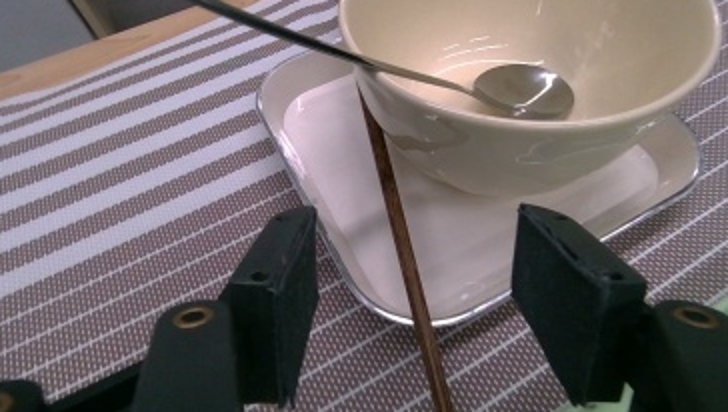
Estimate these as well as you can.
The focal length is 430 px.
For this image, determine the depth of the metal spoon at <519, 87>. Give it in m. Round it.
0.19
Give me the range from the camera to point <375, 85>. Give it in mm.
130
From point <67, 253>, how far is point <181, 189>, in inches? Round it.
2
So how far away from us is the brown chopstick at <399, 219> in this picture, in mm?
155
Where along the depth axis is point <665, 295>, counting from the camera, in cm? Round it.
15
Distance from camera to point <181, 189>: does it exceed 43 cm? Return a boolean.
false
